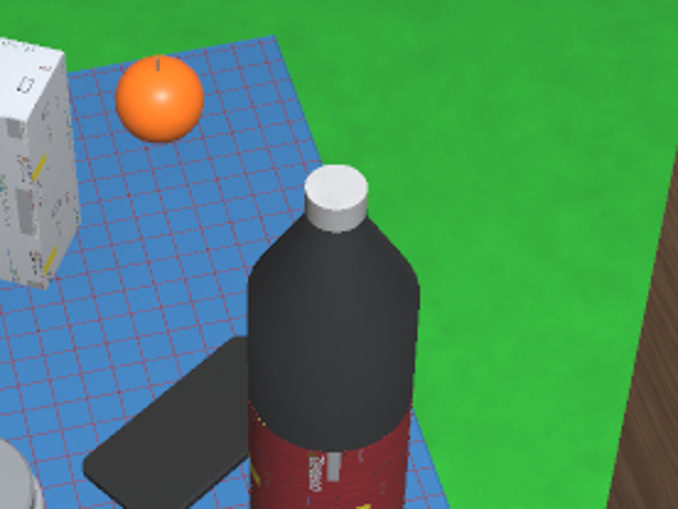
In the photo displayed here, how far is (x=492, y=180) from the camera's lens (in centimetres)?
253.6

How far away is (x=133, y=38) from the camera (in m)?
2.68

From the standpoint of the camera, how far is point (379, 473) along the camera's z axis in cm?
119.3

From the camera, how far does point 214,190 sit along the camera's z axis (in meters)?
1.50
